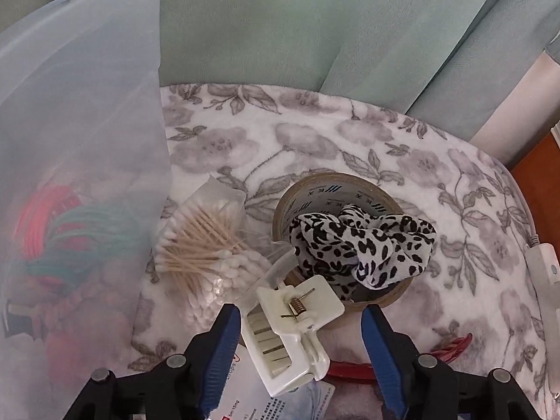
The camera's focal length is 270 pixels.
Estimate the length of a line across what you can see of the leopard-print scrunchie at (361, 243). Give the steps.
Real span ≈ 6.7 cm
Opposite edges: (288, 240), (426, 268)
Span in pixels = √((426 − 288)² + (268 − 240)²) = 141 px
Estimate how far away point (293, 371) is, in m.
0.108
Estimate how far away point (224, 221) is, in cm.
14.3
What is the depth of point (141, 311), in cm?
14.7
